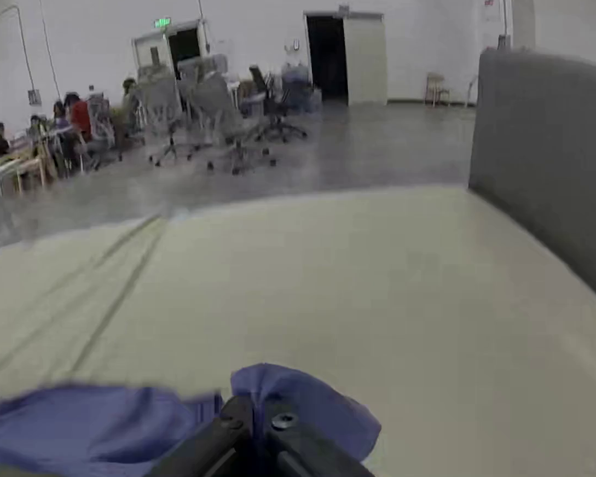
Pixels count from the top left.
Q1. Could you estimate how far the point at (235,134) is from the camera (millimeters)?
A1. The camera sees the point at (235,134) at a depth of 2748 millimeters.

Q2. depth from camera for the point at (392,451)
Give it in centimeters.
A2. In camera coordinates, the point at (392,451) has a depth of 32.5 centimeters.

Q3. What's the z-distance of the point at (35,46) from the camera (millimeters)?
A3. The camera is separated from the point at (35,46) by 4164 millimeters.

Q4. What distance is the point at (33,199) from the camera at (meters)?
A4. The point at (33,199) has a depth from the camera of 3.034 meters.

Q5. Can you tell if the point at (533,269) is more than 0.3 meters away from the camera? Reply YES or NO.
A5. YES

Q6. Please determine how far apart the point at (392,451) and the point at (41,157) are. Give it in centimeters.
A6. Between the point at (392,451) and the point at (41,157), the distance is 543.8 centimeters.

